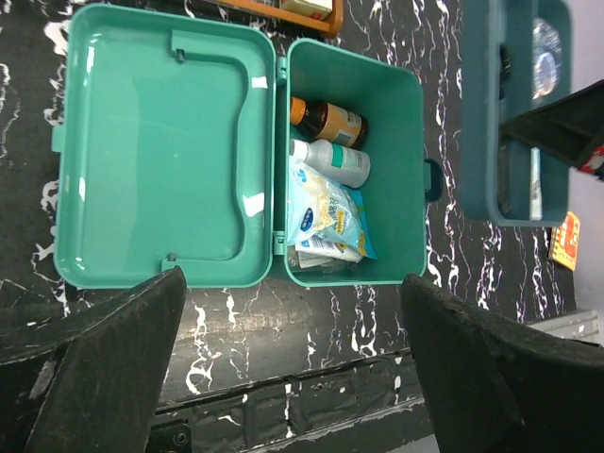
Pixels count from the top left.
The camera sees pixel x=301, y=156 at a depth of 40.7 cm.
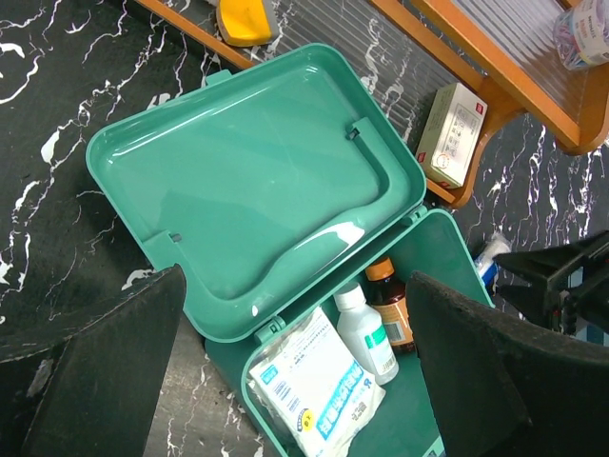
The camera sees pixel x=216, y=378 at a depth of 33.6 cm.
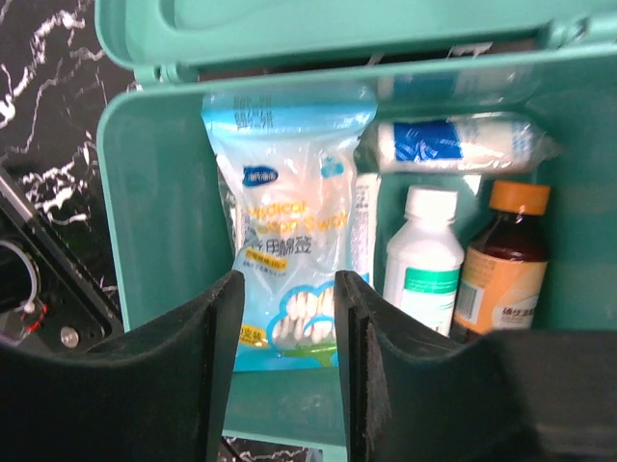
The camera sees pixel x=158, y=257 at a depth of 19.5 cm.
